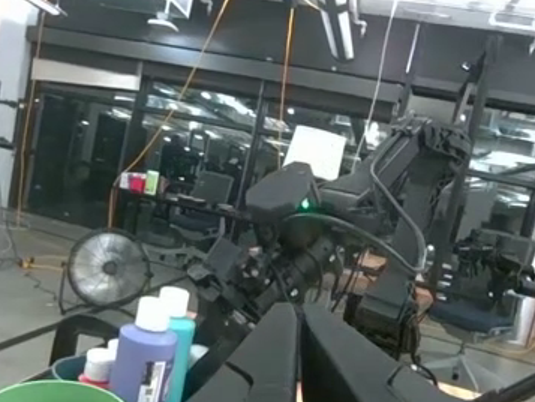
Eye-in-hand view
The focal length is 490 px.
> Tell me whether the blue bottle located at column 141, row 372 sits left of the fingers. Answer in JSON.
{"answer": true}
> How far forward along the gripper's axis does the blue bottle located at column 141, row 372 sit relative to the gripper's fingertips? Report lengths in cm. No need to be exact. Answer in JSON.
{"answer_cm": 27}
